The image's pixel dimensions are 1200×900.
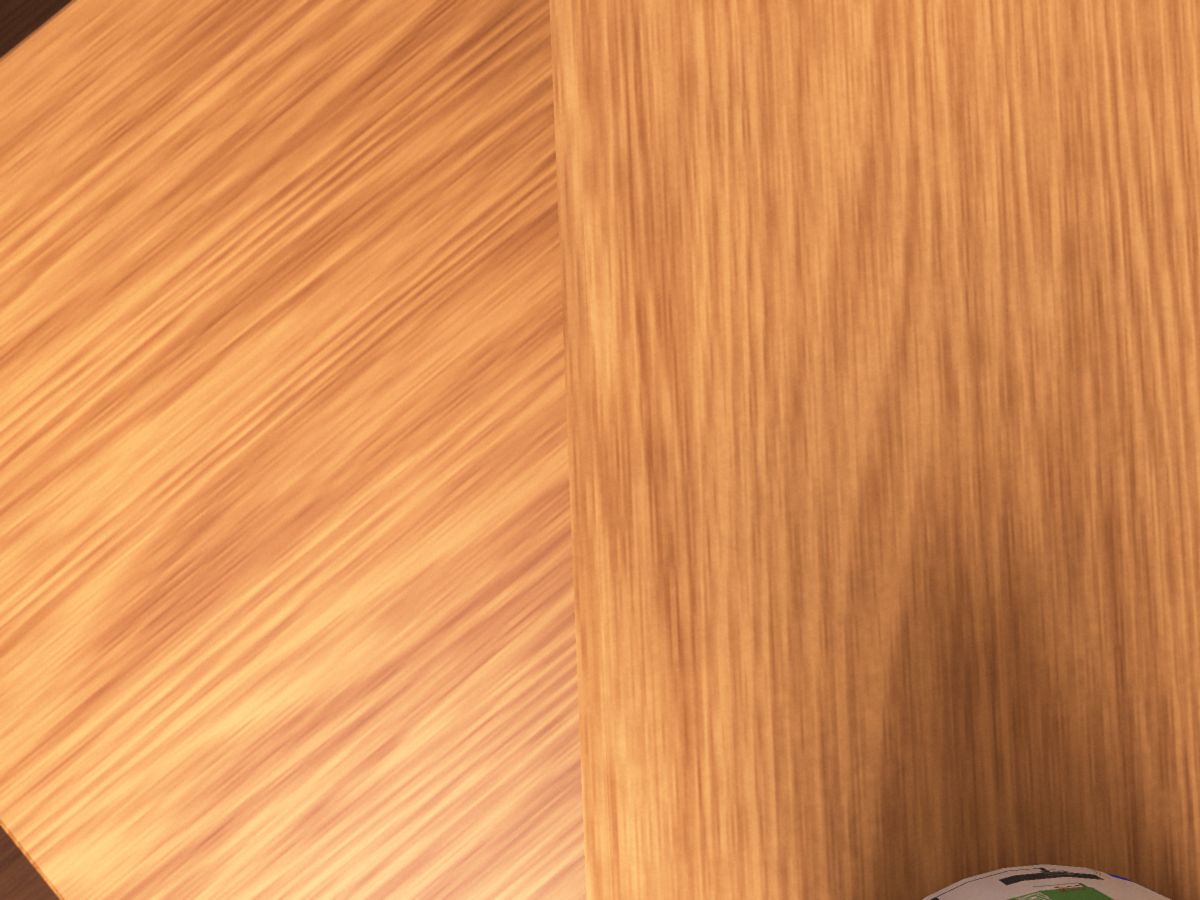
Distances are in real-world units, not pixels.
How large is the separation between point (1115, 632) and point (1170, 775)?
2.4 cm

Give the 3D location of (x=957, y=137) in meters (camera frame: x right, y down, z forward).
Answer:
(0.057, -0.050, 0.413)

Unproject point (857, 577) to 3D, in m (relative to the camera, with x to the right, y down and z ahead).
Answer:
(0.041, 0.020, 0.409)

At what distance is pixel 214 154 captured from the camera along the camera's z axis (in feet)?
3.38

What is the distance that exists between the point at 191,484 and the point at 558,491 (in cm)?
14.5

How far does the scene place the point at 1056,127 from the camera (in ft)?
1.36

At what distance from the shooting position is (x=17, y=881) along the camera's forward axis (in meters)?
1.73

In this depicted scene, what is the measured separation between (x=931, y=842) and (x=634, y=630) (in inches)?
2.25

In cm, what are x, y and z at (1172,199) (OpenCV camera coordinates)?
(9.1, -4.0, 41.2)

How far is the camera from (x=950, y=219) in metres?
0.41

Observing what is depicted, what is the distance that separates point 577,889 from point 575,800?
0.113 ft

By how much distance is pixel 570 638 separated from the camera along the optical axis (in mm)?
1020

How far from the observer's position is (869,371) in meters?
0.41

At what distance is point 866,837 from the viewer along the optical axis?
40.6 centimetres

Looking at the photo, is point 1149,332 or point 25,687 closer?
point 1149,332

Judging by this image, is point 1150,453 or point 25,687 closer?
point 1150,453

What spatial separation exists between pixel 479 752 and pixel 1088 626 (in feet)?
2.06

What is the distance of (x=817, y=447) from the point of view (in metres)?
0.41

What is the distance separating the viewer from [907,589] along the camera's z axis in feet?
1.34

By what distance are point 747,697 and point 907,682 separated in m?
0.03

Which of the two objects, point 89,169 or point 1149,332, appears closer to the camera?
point 1149,332
